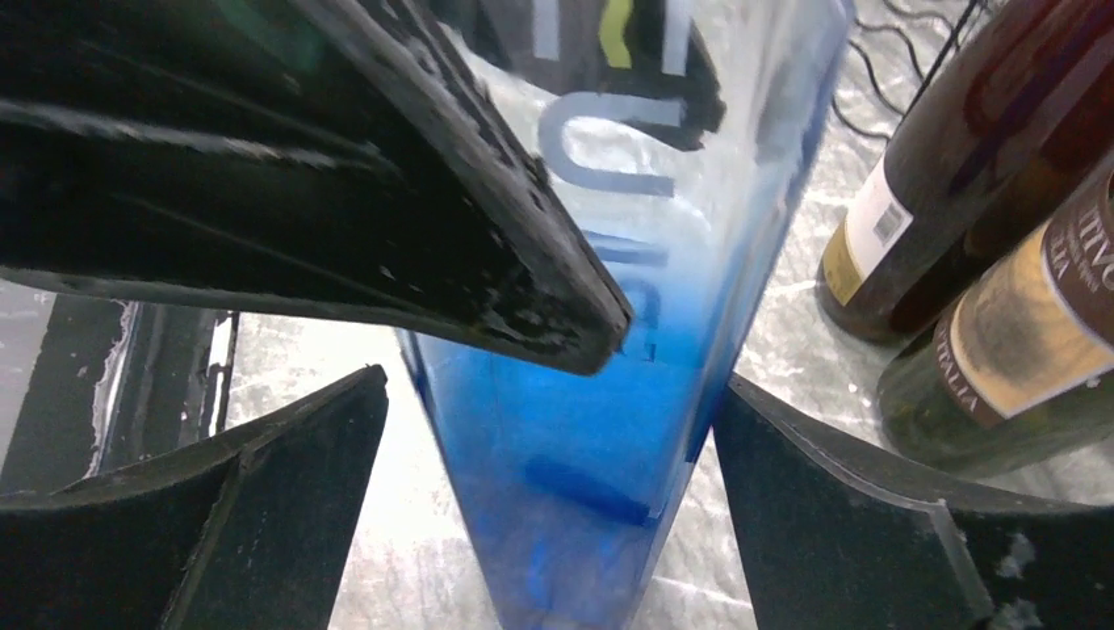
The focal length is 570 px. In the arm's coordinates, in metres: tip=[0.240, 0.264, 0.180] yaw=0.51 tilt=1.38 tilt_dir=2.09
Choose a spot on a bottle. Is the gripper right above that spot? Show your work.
Bottle: at (1004, 137)
Spot straight below the gripper: (572, 507)
Error right in the image: about 0.166 m
Error up in the image: about 0.103 m
Image right, in the arm's axes = (cos(yaw), sin(yaw)) = (cos(0.51), sin(0.51)) = (0.873, 0.488)
Image up, in the arm's axes = (-sin(yaw), cos(yaw)) = (-0.488, 0.873)
Move = error right * image right + error up * image up = 0.166 * (0.873, 0.488) + 0.103 * (-0.488, 0.873) = (0.095, 0.171) m
New position = tip + move = (0.240, 0.264) + (0.095, 0.171) = (0.335, 0.435) m
Length of the move = sqrt(0.095^2 + 0.171^2) = 0.196 m
Lined up (within 0.02 m)? 0.196 >= 0.02, so no
